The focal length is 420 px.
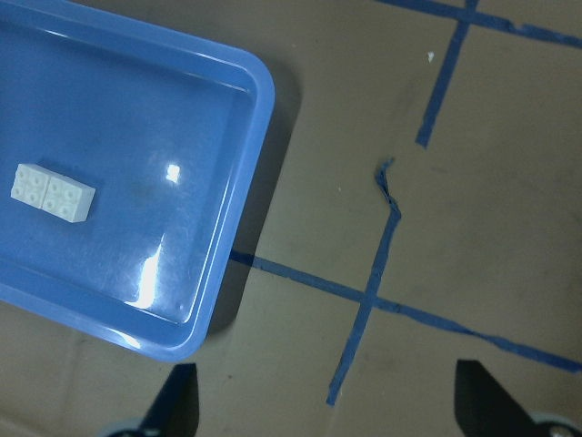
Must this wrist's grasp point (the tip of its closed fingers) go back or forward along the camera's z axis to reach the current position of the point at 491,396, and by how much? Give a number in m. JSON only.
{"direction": "back", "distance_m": 0.040}

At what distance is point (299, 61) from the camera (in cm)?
34.7

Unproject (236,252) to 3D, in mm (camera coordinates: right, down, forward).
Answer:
(-52, 32, 369)

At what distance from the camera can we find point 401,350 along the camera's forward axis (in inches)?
13.96

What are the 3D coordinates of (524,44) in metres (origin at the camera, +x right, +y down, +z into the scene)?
(0.174, -0.131, 0.320)

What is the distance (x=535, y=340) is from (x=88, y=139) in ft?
1.377

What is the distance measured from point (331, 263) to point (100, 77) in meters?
0.263

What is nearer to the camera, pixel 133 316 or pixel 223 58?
pixel 223 58

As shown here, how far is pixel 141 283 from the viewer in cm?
38.6

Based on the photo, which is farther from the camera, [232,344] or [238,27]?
[232,344]

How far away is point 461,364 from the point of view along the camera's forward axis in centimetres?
14.1

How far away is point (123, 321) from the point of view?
37.6 centimetres

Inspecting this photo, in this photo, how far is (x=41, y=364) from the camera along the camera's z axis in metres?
0.411

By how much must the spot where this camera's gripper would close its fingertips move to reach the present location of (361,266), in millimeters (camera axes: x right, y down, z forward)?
(44, -17, 194)

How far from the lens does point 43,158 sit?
391 millimetres

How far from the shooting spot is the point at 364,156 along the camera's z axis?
0.345 meters

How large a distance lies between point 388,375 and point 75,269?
0.988 ft

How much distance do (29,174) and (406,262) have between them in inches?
13.26

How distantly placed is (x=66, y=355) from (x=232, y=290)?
0.598 ft

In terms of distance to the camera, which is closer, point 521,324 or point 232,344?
point 521,324

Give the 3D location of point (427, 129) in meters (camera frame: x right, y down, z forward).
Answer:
(0.105, -0.069, 0.336)

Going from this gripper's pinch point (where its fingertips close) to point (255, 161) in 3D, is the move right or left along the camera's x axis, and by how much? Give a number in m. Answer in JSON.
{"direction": "left", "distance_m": 0.042}

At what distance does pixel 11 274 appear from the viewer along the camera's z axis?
39.4 cm

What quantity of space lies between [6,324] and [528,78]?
52.0 cm

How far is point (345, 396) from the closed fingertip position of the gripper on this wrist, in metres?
0.230
